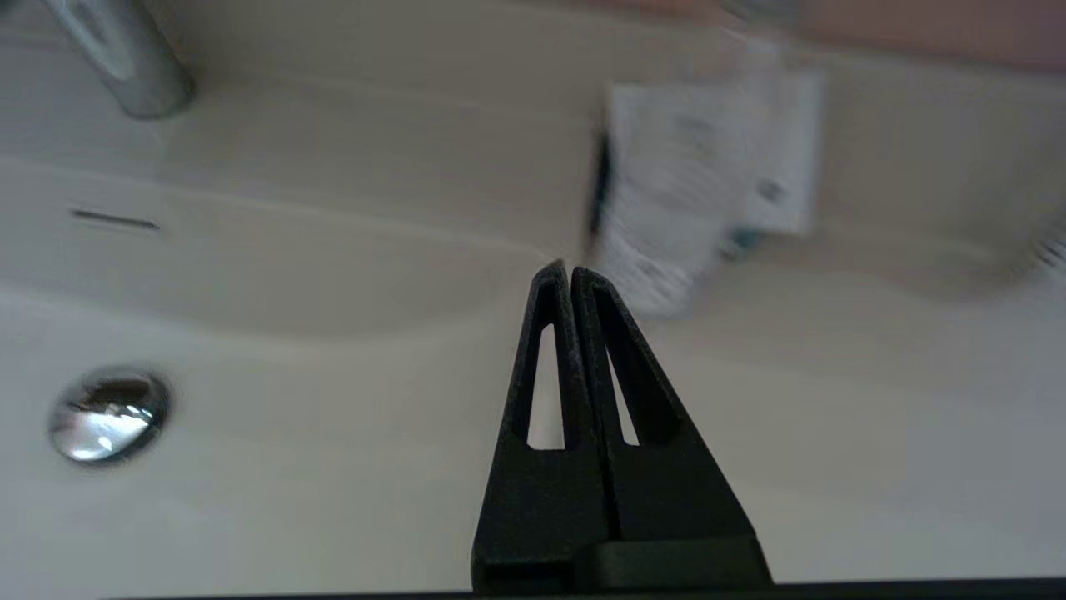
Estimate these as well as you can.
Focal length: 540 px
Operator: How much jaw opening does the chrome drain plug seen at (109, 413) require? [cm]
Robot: My estimate is 8.0 centimetres.
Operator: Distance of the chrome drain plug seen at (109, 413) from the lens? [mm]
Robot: Its depth is about 367 millimetres.
